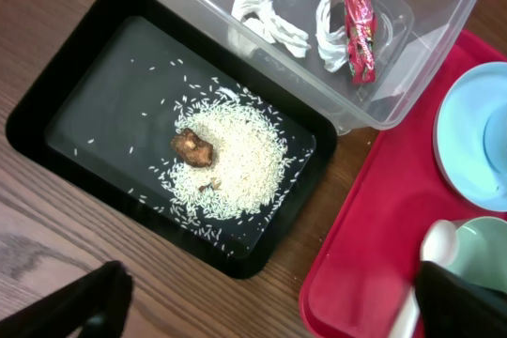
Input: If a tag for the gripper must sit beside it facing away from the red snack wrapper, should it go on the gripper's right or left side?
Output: left
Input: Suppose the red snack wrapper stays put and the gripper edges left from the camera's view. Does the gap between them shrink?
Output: no
